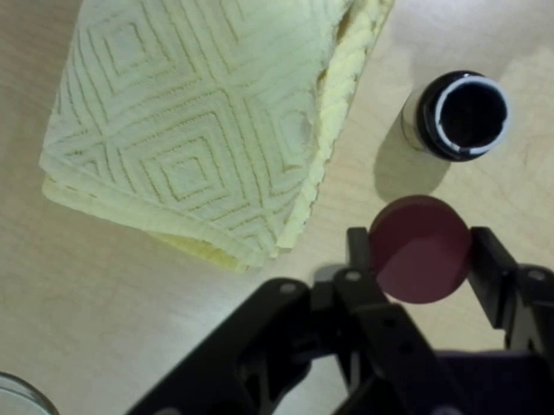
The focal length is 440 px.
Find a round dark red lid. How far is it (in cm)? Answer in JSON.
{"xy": [420, 239], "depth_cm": 16.1}
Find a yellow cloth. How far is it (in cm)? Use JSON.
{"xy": [208, 87], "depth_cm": 25.1}
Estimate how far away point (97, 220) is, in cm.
30.3
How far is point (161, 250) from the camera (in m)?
0.31
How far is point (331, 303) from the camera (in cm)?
12.1
